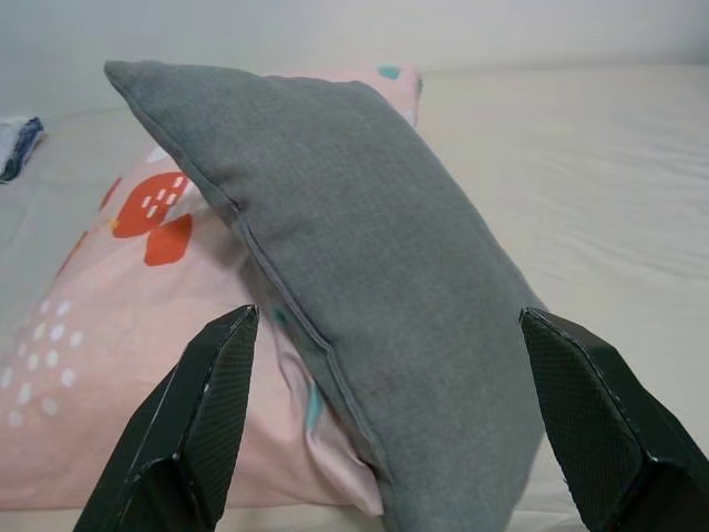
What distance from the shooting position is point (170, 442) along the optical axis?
6.6 cm

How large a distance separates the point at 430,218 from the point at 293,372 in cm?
15.0

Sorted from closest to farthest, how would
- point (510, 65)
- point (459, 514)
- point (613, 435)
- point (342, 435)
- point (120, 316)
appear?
1. point (613, 435)
2. point (459, 514)
3. point (342, 435)
4. point (120, 316)
5. point (510, 65)

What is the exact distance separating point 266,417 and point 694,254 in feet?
1.955

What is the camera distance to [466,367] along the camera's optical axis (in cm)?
27.8

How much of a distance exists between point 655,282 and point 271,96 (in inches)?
20.43

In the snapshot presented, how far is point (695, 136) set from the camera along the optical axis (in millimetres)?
774

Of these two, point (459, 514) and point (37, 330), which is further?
point (37, 330)

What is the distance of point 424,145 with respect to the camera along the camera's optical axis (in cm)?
38.1

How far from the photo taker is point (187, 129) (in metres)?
0.282

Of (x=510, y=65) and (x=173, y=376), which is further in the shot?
(x=510, y=65)

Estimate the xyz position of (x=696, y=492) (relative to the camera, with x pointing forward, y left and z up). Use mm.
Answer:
(62, -49, -33)

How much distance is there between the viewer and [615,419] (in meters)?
0.072

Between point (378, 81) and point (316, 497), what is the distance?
0.547 metres

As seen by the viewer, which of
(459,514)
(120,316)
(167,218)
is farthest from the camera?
(167,218)

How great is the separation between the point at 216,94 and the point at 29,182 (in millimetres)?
691

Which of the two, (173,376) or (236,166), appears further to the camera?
(236,166)

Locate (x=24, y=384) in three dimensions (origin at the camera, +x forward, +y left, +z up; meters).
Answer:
(0.352, 0.258, -0.100)

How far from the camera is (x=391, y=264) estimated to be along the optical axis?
0.942 ft

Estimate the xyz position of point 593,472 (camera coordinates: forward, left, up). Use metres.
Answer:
(0.079, -0.044, -0.038)

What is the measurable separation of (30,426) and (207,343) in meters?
0.362

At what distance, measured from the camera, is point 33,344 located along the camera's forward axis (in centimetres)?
36.5

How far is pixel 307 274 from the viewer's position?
10.89 inches
